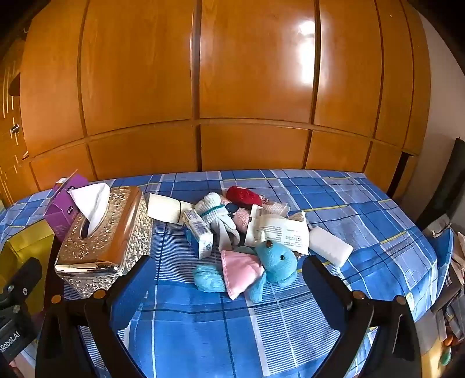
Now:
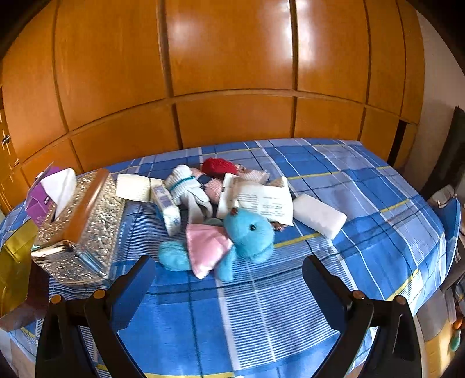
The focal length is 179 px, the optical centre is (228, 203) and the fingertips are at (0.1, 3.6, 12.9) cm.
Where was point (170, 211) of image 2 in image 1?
[206, 238]
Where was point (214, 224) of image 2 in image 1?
[246, 252]
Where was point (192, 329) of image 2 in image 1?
[227, 344]
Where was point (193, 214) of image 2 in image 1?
[223, 241]
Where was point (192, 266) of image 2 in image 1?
[227, 289]
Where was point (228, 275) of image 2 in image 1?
[259, 297]
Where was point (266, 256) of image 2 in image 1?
[291, 281]
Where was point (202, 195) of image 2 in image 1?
[230, 223]
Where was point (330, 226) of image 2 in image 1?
[339, 256]
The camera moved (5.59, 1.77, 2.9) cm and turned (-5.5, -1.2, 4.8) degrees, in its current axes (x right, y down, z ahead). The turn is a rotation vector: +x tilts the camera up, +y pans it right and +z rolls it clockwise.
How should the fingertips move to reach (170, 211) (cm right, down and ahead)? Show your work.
Match in image 1: (206, 238)
Lens distortion: small
Corrected for the turn = (206, 238) rotated by (5.5, 1.2, -4.8) degrees = (212, 222)
Shift in x = 212 - 170 = 42 px
Pixels from centre = 212 - 228 = -16 px
Depth = (focal length * move right - pixels from centre * move ahead) / shift = (179 * 5.59 - (-16) * 2.9) / 42 = (1000.61 - (-46.4)) / 42 = 1047.01 / 42 = 24.9 cm
Right of the camera: about -8.5 cm
Down from the camera: about 1.3 cm
Offset = (right, down, depth) - fingertips = (-8.5, 1.3, 24.9) - (0.1, 3.6, 12.9) = (-8.6, -2.3, 12.0) cm
Is that point where the fingertips would close? no
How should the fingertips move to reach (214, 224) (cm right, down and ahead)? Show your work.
Match in image 1: (246, 252)
Lens distortion: small
Corrected for the turn = (246, 252) rotated by (5.5, 1.2, -4.8) degrees = (253, 232)
Shift in x = 253 - 214 = 39 px
Pixels from centre = 253 - 228 = 25 px
Depth = (focal length * move right - pixels from centre * move ahead) / shift = (179 * 5.59 - 25 * 2.9) / 39 = (1000.61 - 72.5) / 39 = 928.11 / 39 = 23.8 cm
Right of the camera = (x - centre x) * depth / focal length = (214 - 228) * 23.8 / 179 = -1.9 cm
Down from the camera = (y - centre y) * depth / focal length = (224 - 203) * 23.8 / 179 = 2.8 cm
Offset = (right, down, depth) - fingertips = (-1.9, 2.8, 23.8) - (0.1, 3.6, 12.9) = (-2.0, -0.8, 10.9) cm
Is that point where the fingertips would close? no
